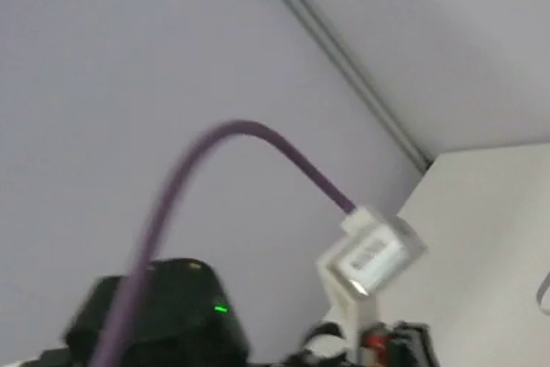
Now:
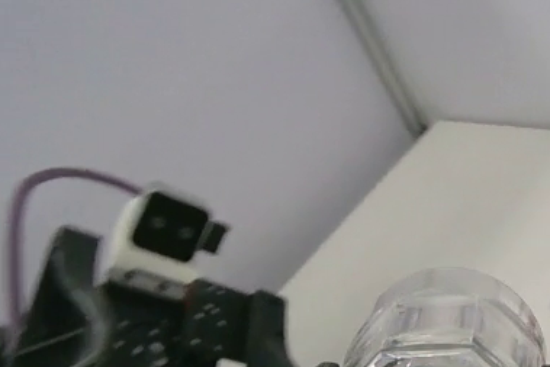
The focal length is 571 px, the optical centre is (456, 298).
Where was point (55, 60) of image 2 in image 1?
[96, 157]
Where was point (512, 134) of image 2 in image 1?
[506, 153]
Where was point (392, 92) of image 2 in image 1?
[393, 135]
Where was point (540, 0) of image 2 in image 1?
[504, 29]
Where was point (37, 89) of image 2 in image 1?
[84, 184]
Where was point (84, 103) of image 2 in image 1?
[124, 190]
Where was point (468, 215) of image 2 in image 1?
[472, 234]
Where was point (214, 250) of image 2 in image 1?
moved
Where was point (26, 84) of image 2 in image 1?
[76, 182]
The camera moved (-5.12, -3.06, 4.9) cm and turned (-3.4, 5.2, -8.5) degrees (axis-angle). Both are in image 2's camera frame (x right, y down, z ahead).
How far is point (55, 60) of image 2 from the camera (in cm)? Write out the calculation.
Match in image 1: (96, 157)
Lens distortion: too large to triangulate
Depth by eye: about 63.5 cm
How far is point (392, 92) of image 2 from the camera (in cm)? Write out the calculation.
Match in image 1: (393, 135)
Lens distortion: small
With the camera's turn undone = (393, 135) rotated by (3.4, -5.2, 8.5) degrees = (367, 84)
Parallax in x = 367 - 392 = -25 px
Pixels from centre = 367 - 456 = -89 px
Depth = (focal length * move right - pixels from centre * move ahead) / parallax = (571 * (-5.12) - (-89) * 4.9) / (-25) = (-2923.52 - (-436.1)) / (-25) = -2487.42 / (-25) = 99.5 cm
